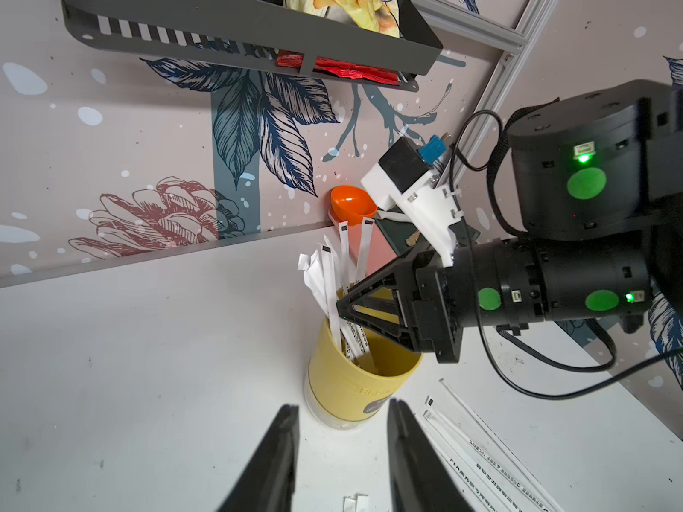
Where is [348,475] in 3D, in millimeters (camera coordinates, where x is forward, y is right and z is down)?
(353, 8, 248)

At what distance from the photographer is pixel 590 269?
6.45 inches

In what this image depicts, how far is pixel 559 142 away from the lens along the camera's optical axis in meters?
0.139

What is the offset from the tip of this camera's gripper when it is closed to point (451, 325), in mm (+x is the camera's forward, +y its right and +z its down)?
(96, 72, -5)

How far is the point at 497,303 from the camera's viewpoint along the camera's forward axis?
7.48 inches

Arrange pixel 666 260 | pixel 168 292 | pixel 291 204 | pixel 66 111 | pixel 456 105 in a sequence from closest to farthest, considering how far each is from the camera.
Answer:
pixel 666 260 → pixel 66 111 → pixel 168 292 → pixel 291 204 → pixel 456 105

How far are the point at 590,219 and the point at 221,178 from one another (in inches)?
20.89

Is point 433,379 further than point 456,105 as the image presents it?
No

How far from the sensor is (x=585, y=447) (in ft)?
1.507

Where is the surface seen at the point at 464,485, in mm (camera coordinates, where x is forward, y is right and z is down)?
(378, 160, 280)

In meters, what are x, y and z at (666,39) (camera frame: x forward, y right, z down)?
(0.481, 0.561, -0.350)

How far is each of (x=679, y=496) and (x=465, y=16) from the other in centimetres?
81.0

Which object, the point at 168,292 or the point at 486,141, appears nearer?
the point at 168,292

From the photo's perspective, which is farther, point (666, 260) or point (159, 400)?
point (159, 400)

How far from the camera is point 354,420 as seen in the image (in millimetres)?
354

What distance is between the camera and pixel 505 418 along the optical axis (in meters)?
0.457

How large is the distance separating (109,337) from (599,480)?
2.384 ft

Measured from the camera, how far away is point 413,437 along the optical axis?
0.250 feet

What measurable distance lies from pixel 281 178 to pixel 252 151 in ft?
0.282

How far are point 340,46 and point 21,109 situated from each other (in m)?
0.383

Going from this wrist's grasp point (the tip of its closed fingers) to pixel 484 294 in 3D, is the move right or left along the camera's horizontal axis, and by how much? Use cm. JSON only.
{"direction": "right", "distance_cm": 9.5}

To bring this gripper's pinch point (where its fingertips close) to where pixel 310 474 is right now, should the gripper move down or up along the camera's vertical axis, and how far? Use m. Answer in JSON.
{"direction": "down", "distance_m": 0.192}

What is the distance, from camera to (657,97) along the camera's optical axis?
4.89 inches

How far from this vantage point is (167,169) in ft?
1.544

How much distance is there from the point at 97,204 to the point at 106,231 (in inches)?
1.83

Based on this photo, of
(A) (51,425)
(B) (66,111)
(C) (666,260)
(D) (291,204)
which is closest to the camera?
(C) (666,260)

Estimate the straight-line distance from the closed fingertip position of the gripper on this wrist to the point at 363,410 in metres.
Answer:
0.263
